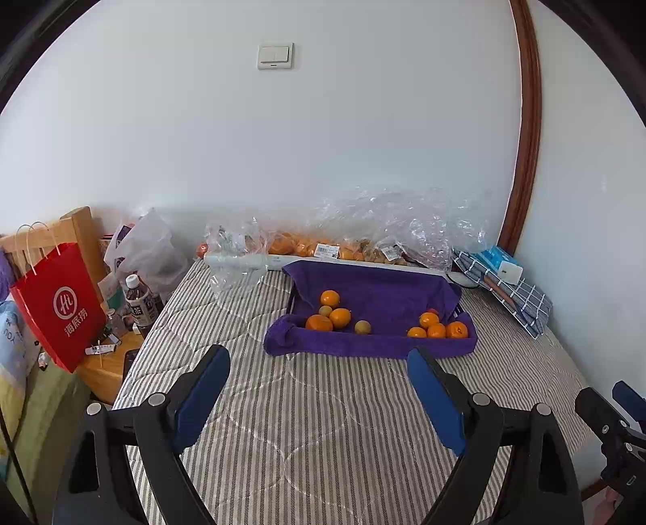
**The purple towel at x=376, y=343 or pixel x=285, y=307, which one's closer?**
The purple towel at x=376, y=343

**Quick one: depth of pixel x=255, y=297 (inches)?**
18.4 inches

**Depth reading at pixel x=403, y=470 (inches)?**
8.3 inches

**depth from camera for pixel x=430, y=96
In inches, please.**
19.0 inches

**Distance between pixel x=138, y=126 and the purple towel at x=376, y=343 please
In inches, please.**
31.8 inches

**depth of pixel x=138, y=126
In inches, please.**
18.2 inches

